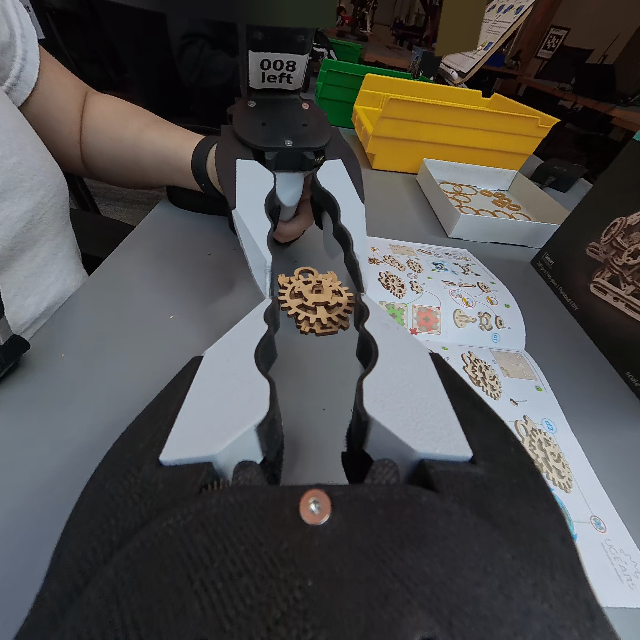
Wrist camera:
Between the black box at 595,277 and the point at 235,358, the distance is 13.2 inches.
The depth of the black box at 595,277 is 9.9 inches.
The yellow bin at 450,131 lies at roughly 16.9 inches from the camera.
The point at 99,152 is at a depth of 11.6 inches.
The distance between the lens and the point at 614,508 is 6.3 inches.
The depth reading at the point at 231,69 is 29.0 inches.
